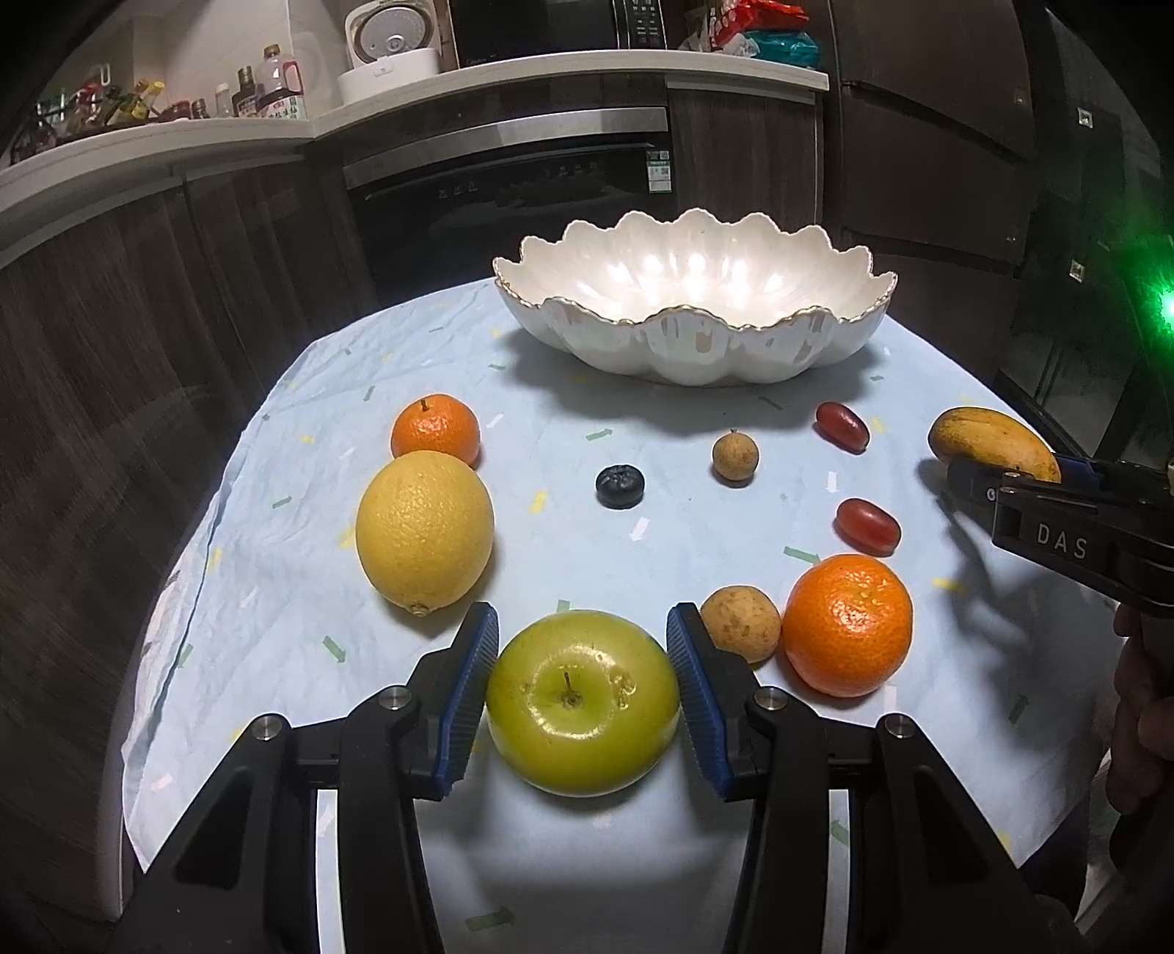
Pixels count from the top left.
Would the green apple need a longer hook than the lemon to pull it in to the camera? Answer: No
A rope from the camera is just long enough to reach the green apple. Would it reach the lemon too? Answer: No
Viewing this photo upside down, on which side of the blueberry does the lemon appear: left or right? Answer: Right
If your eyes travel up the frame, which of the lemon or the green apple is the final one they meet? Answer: The lemon
